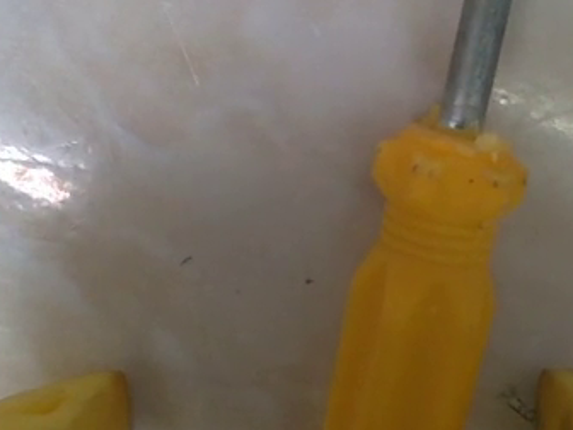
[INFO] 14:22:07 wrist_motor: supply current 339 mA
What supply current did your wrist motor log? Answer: The logged supply current was 339 mA.
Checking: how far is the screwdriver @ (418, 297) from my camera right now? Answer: 7.6 centimeters
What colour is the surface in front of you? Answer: It is a pale greyish white.
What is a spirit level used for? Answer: It is used to check whether a surface is level or upright.
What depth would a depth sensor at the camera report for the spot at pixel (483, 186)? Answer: 7.4 centimeters
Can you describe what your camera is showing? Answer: A screwdriver with a yellow-orange handle and a metal shaft lies on a glossy, pale surface, with two yellow gripper tips at the bottom edge of the view.
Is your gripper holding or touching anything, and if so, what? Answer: Nothing that I can see.
